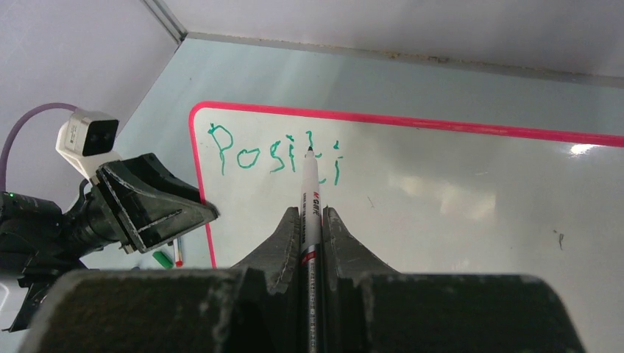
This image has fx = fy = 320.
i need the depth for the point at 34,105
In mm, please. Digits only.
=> 589
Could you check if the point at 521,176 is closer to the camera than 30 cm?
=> yes
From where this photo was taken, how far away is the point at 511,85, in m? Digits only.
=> 0.459
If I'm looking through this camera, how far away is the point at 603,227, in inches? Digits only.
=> 7.6
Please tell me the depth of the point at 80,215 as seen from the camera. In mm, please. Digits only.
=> 329
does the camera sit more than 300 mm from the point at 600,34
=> yes
